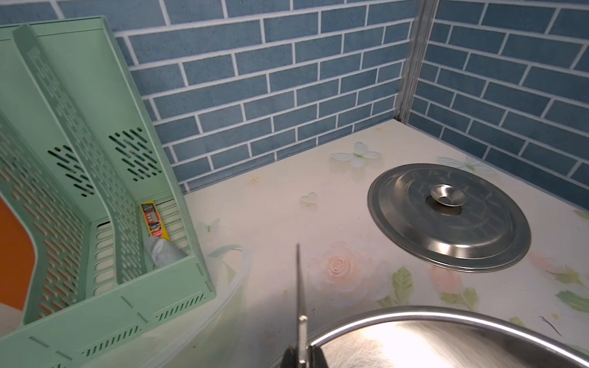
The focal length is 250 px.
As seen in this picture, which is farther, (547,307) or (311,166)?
(311,166)

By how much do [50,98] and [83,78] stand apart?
0.073 m

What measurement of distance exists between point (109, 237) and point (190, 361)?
0.873ft

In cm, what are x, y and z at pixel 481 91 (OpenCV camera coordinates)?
(41.5, -18.7, 55.4)

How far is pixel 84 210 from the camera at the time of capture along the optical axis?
435 mm

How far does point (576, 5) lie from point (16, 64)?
79.9cm

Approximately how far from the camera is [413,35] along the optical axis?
2.074ft

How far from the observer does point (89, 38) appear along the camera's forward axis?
0.347 metres

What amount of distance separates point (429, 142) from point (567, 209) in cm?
27.9

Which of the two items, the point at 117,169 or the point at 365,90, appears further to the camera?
the point at 365,90

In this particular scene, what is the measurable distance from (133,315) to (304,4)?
1.735 feet

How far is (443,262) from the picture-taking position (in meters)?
0.347

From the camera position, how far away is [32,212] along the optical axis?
0.324 m

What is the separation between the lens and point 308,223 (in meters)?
0.430

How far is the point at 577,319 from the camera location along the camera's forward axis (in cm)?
28.1

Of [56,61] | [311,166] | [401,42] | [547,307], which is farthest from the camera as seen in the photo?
[401,42]

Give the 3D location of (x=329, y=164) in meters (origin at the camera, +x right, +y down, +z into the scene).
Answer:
(0.081, -0.037, 0.567)

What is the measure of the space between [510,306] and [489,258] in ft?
0.224

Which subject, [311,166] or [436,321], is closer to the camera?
[436,321]

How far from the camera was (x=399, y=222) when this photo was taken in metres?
0.406

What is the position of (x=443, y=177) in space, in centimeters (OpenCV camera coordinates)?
(30.0, -1.0, 48.5)

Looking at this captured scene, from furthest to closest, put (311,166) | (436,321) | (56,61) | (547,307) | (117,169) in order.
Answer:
(311,166)
(117,169)
(56,61)
(547,307)
(436,321)

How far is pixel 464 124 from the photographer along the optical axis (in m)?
0.603
